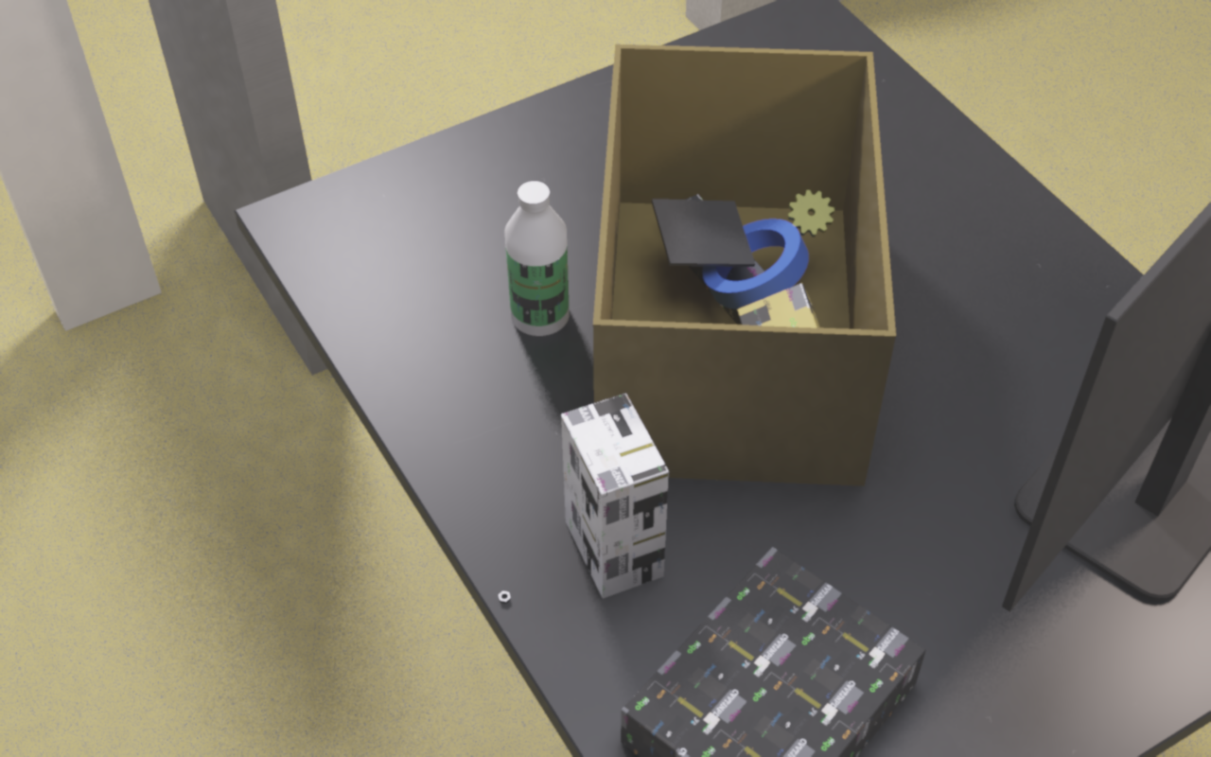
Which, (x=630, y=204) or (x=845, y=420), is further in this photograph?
(x=630, y=204)

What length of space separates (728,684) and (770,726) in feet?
0.17

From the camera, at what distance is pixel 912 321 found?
5.457 feet

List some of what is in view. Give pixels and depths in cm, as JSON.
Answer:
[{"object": "tile", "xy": [702, 233], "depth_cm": 161.8}, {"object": "bottle", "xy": [537, 263], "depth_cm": 156.9}]

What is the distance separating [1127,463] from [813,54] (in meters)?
0.53

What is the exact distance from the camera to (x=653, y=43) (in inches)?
131.93

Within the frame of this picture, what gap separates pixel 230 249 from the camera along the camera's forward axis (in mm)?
2970

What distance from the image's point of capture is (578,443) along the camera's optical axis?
4.447 feet

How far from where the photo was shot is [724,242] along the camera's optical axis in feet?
5.30

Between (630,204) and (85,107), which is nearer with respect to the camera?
(630,204)

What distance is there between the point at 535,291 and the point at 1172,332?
2.120 feet

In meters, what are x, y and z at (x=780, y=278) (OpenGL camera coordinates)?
(0.172, 0.099, -1.567)

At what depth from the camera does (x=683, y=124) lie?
1.68m

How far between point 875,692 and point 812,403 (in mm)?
267

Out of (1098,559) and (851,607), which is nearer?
(851,607)

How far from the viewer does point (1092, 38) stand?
11.009ft

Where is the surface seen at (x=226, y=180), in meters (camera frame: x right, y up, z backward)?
(-0.651, 0.341, -2.726)

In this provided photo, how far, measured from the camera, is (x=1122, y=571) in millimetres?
1454
